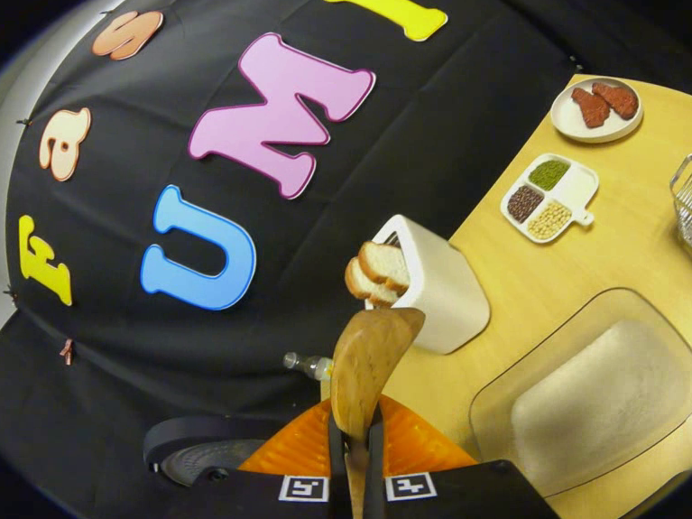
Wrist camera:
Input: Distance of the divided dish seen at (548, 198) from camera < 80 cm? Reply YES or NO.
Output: YES
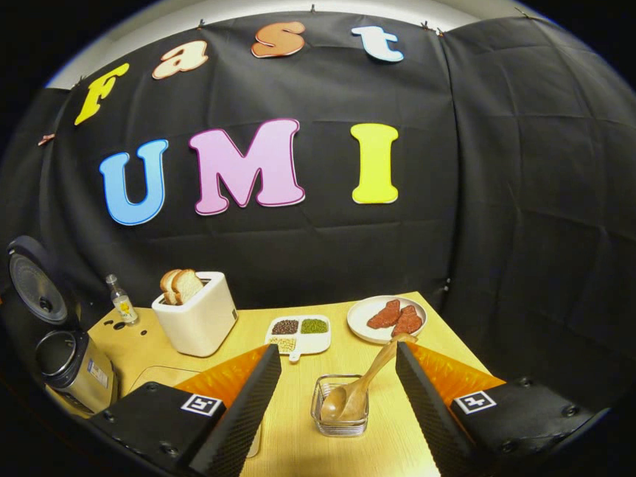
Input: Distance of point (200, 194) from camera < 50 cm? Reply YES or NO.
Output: NO
